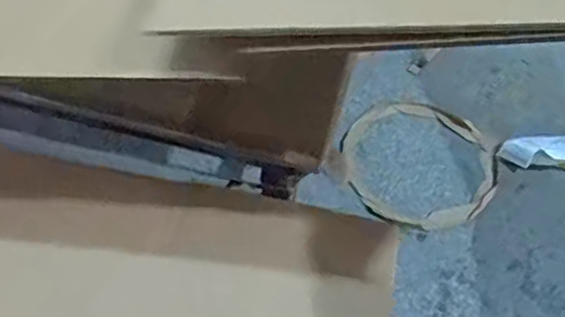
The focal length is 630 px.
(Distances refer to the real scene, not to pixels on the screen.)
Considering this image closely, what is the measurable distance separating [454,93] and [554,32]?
133.1cm

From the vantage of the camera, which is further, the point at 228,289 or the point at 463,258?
the point at 463,258

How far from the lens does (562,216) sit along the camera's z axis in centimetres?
155.0

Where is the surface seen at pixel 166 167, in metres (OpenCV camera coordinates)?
(-0.142, 0.011, 0.763)

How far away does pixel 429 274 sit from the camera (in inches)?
57.88

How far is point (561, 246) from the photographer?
1518 mm

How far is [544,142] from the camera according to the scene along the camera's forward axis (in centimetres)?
160.9

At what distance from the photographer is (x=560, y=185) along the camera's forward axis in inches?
62.32

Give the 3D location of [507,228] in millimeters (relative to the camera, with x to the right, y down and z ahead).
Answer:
(545, 170, 1538)

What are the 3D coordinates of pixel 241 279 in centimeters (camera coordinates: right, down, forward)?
(-4.3, 12.4, 64.6)

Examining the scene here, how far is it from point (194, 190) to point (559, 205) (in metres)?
1.152

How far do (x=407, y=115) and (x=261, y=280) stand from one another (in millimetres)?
1127

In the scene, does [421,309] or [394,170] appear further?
[394,170]

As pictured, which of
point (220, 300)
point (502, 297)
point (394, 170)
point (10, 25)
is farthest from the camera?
point (394, 170)

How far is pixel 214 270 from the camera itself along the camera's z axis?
2.117ft

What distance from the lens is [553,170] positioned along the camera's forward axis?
1.597m

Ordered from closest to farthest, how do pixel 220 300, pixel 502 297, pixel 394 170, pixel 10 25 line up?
pixel 220 300 < pixel 10 25 < pixel 502 297 < pixel 394 170

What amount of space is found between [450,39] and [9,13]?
43.16 inches

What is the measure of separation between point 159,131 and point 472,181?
1.028 m

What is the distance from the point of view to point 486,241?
152.1 centimetres

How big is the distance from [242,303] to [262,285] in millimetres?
28

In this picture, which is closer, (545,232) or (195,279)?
(195,279)

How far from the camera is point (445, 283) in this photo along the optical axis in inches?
57.63
